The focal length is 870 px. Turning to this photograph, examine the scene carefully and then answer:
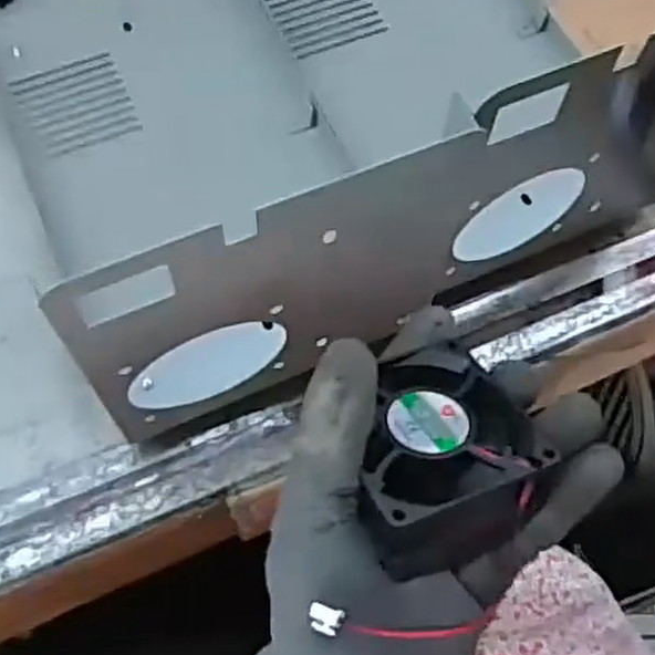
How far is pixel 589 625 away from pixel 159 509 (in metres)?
0.250

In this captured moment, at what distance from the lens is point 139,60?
49.2 centimetres

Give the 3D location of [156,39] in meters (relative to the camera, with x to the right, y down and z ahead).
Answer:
(-0.099, -0.167, 0.500)

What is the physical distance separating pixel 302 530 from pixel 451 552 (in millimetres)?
65

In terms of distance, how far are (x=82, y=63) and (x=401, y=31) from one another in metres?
0.185

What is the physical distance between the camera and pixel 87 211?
1.488ft

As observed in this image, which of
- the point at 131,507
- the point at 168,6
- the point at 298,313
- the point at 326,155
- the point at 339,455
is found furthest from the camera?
the point at 168,6

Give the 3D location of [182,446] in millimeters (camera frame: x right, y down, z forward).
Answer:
(-69, 56, 416)

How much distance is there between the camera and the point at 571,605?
0.495 meters

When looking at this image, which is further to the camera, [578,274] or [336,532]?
[578,274]

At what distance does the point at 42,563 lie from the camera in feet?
1.294

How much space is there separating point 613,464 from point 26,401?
27.6 cm

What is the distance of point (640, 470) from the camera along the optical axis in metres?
0.808

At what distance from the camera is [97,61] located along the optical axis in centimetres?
49.3

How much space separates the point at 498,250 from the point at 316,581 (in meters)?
0.213

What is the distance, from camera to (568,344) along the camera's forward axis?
1.457 feet

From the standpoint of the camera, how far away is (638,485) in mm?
821

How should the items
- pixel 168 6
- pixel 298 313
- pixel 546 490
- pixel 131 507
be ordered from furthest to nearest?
1. pixel 168 6
2. pixel 131 507
3. pixel 298 313
4. pixel 546 490

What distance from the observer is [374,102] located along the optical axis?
47.8 cm

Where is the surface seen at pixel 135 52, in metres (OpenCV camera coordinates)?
(-0.110, -0.158, 0.495)

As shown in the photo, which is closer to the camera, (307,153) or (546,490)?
(546,490)

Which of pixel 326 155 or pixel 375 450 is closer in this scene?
pixel 375 450

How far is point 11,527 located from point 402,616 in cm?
20.1
